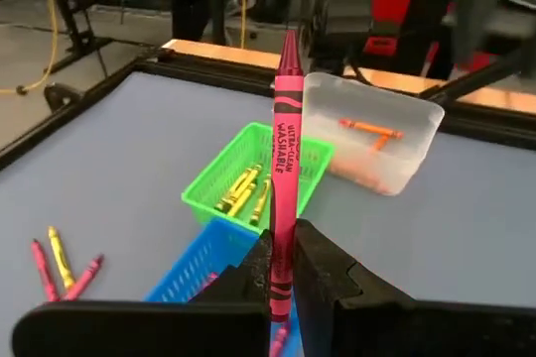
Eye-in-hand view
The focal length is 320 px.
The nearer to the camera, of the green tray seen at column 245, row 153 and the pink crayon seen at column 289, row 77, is the pink crayon.
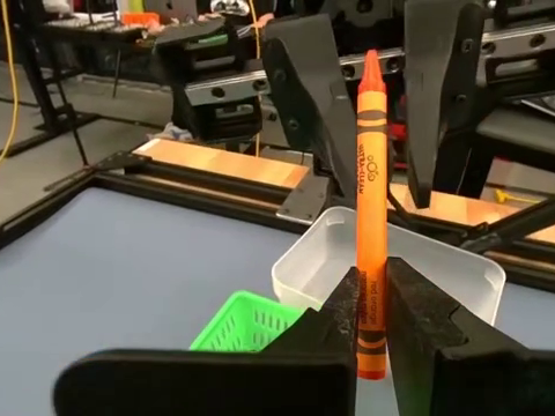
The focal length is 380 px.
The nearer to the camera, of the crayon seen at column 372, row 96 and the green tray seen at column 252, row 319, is the crayon.
